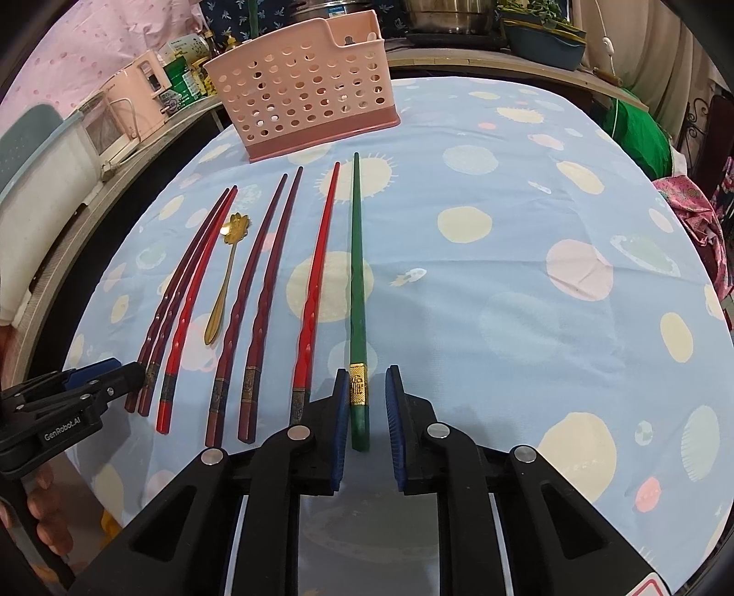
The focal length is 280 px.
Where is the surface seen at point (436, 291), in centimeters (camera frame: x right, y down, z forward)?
(3.5, -0.9, 14.7)

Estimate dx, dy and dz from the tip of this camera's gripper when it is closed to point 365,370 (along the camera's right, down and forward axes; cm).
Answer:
(-0.3, -0.7, 0.3)

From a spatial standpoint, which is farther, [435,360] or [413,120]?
[413,120]

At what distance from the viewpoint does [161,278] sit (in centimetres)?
21.2

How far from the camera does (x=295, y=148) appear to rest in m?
0.276

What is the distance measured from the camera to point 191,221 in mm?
251

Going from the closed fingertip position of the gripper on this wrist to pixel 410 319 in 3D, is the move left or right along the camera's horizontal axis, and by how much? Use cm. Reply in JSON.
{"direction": "right", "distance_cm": 2.0}

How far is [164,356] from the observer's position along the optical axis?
16.2cm

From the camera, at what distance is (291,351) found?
5.77 inches

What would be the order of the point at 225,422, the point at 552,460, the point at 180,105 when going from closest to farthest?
the point at 552,460 → the point at 225,422 → the point at 180,105

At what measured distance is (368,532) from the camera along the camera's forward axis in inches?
3.63

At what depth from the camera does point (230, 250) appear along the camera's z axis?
205 millimetres

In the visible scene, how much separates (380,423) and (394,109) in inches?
12.11

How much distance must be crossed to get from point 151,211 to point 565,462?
1.663 ft

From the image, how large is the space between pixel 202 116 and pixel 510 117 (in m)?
0.615

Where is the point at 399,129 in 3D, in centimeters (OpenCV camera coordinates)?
(3.2, -18.8, 25.5)

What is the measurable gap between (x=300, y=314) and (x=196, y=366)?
7.7 cm

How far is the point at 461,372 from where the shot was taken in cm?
12.2

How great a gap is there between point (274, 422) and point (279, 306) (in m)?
0.069

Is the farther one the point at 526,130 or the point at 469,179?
the point at 526,130

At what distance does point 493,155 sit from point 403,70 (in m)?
0.442

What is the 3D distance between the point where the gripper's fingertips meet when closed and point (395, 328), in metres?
0.032

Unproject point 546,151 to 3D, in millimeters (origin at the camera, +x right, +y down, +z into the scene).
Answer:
(168, -149, 201)

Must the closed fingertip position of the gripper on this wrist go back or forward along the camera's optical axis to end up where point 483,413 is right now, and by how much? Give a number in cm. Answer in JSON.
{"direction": "back", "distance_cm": 1.9}

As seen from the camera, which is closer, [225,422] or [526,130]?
[225,422]

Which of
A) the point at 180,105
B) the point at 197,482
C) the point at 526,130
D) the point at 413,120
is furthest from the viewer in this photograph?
the point at 180,105

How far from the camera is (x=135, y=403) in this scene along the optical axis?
0.481ft
